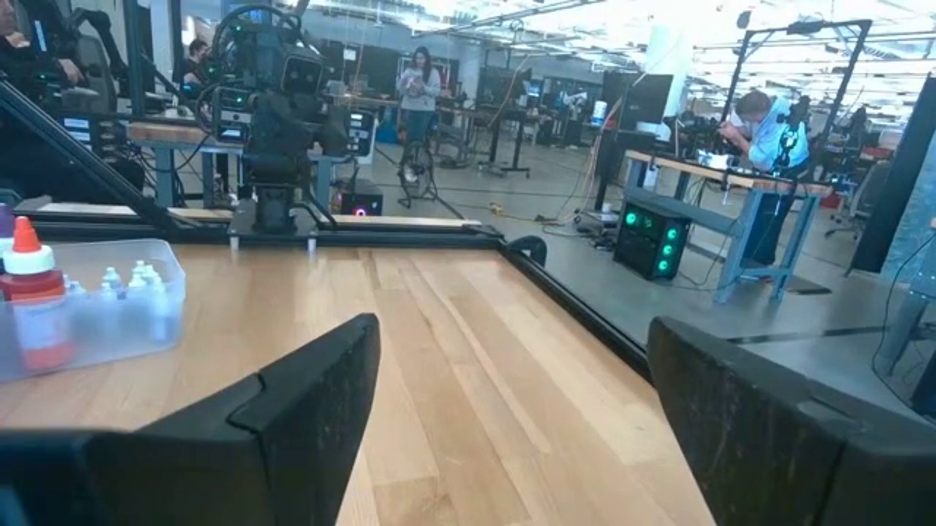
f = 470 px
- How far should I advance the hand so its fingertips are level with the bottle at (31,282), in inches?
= 9
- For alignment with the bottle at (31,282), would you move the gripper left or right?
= left
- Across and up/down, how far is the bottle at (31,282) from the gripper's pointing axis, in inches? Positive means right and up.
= (-13, -3)
